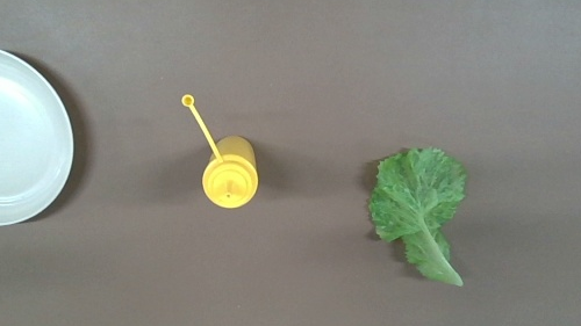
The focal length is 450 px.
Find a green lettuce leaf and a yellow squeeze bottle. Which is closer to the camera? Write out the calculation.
Green lettuce leaf: pixel (421, 186), depth: about 52.0 cm
Yellow squeeze bottle: pixel (229, 179), depth: about 37.5 cm
Compare the depths: 37.5 < 52.0
Answer: yellow squeeze bottle
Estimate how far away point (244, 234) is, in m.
0.55
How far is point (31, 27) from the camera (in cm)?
48.9
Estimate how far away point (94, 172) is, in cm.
52.6
